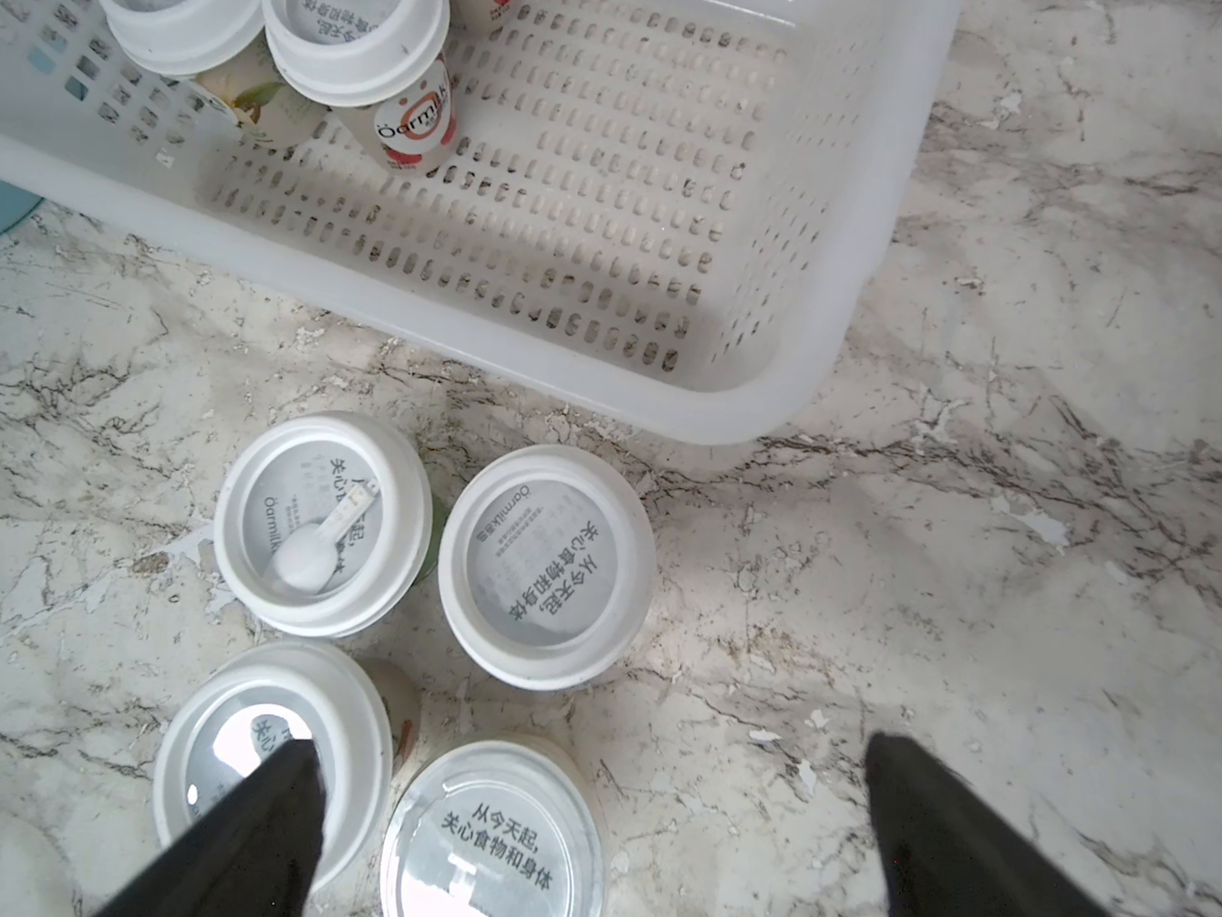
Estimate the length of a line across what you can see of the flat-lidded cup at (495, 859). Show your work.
Actual size ~ 6.8 cm
Edge pixels: (382, 859), (603, 859)
Apparent size = 603 - 382 = 221 px
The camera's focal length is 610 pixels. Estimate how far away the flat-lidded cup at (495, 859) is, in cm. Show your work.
Distance from the camera = focal length * actual size / apparent size = 610 * 6.8 / 221 = 18.8 cm
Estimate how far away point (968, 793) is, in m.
0.082
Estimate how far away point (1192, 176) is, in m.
0.279
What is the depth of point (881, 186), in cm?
18.0
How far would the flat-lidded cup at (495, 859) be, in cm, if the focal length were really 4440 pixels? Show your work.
Distance from the camera = focal length * actual size / apparent size = 4440 * 6.8 / 221 = 136.6 cm
